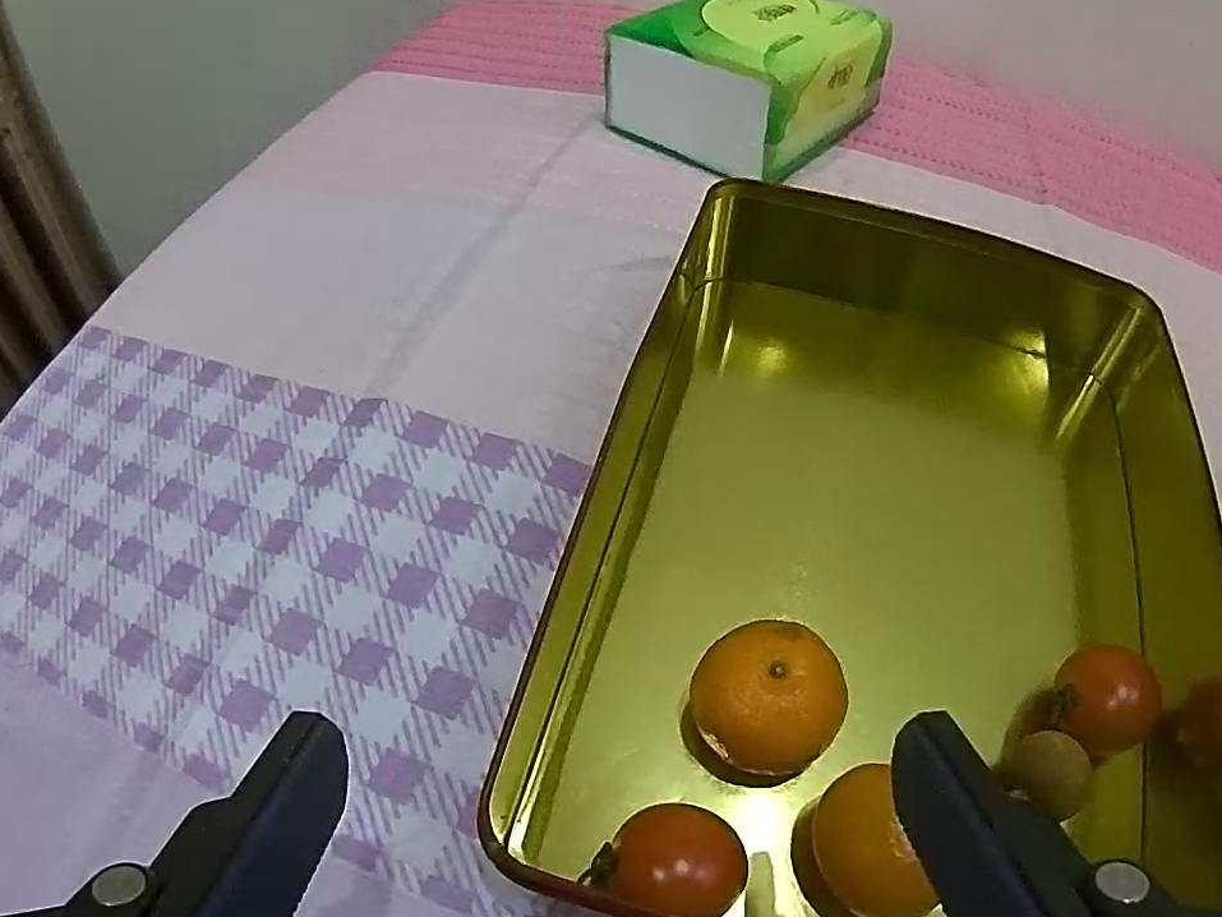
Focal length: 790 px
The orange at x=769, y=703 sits 7.0in from the camera.
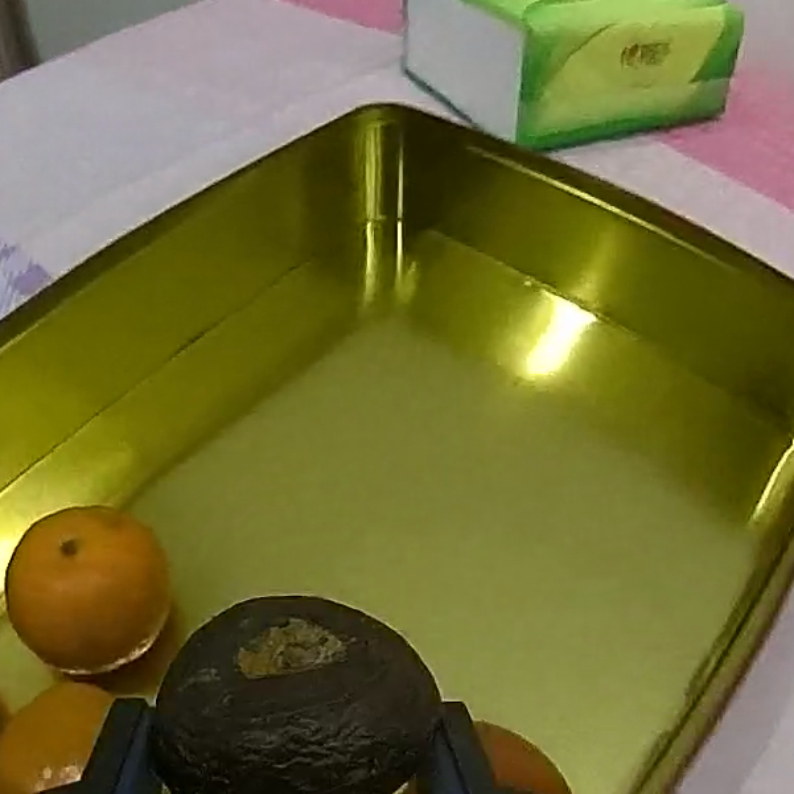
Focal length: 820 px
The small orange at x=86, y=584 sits 6.6in from the camera.
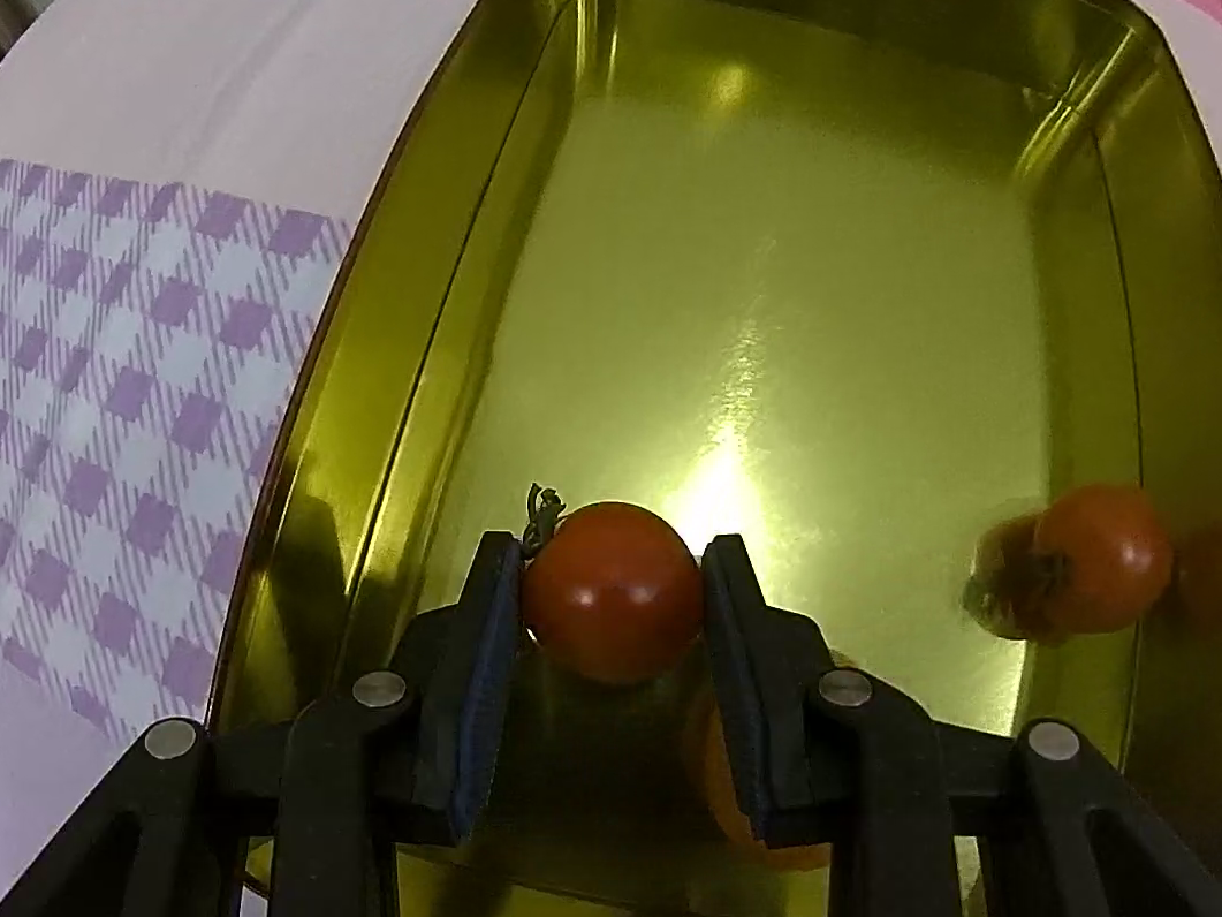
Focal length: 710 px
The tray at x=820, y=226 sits 6.6in from the camera.
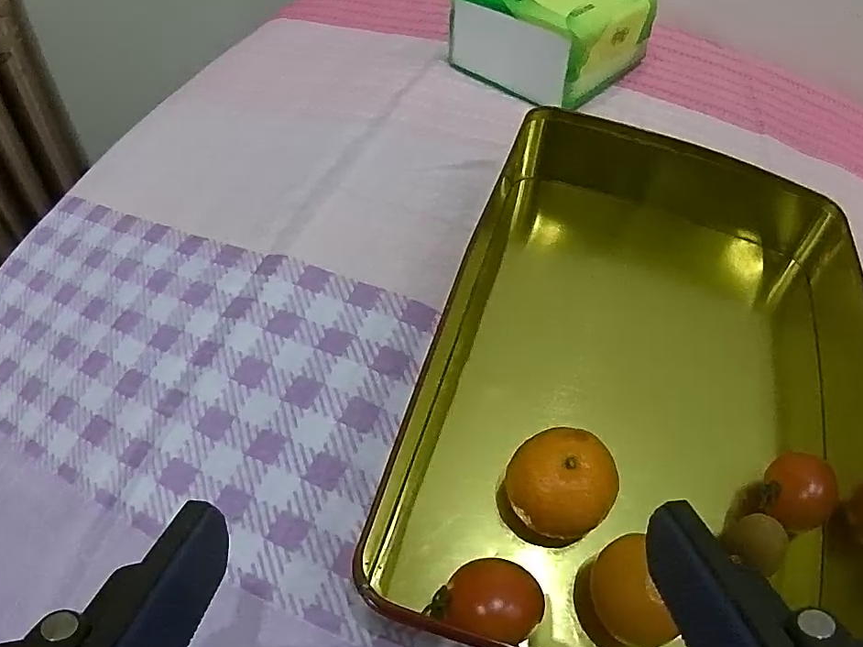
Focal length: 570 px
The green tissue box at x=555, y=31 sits 11.6in from the camera.
